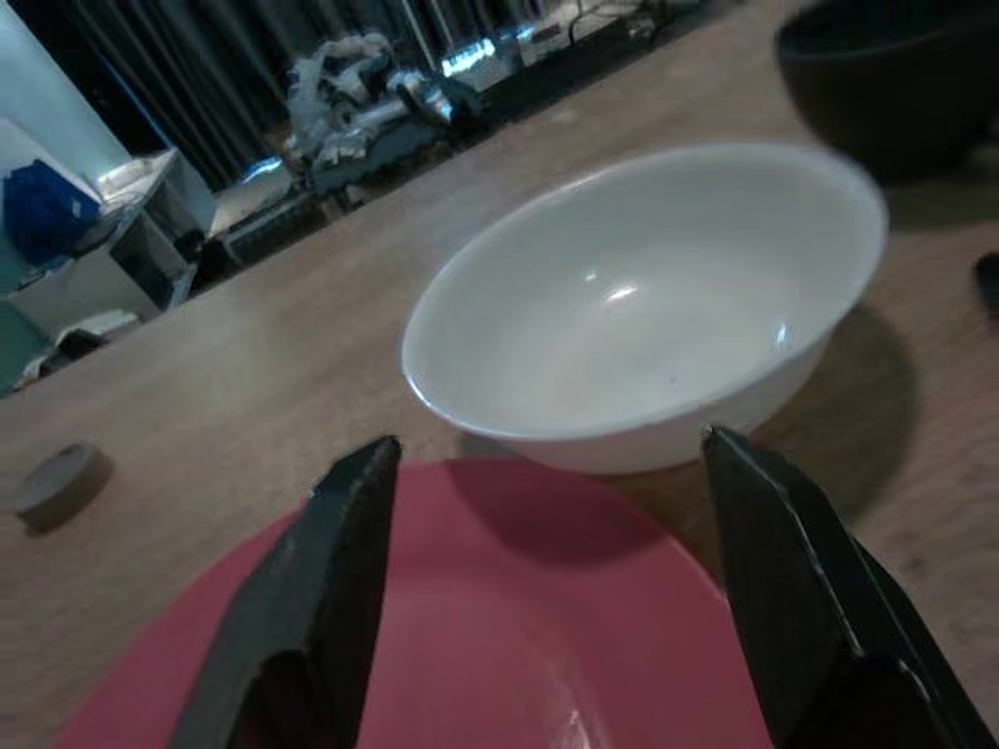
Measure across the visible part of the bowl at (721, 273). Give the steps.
True span: about 13.2 cm
Edges: (441, 418), (879, 192)
Span in the image = sqrt((879 - 441)^2 + (418 - 192)^2) = 493 px
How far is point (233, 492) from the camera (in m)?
0.279
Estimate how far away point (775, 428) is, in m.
0.176
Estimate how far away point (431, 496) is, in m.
0.199
